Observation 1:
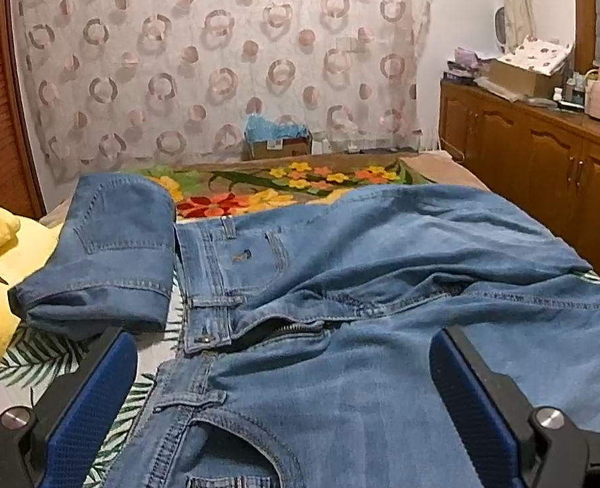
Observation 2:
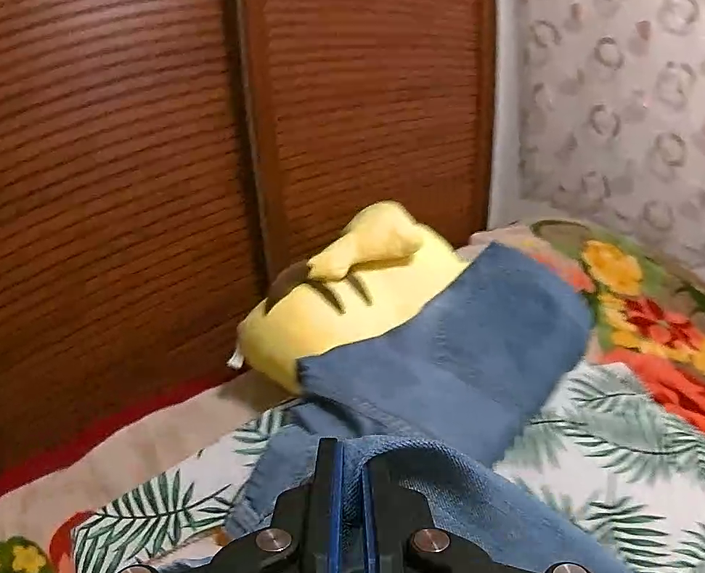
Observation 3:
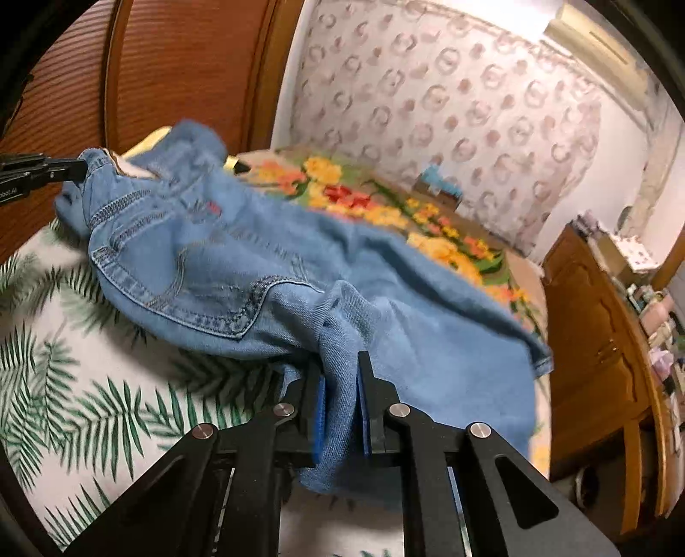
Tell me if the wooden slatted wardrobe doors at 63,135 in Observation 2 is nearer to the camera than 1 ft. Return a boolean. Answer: false
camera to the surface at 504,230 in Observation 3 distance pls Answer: Depth: 5.5 ft.
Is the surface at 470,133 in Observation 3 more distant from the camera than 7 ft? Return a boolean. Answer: false
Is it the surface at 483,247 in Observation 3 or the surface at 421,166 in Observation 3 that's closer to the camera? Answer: the surface at 483,247 in Observation 3
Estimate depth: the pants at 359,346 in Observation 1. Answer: Close to 1.1 ft.
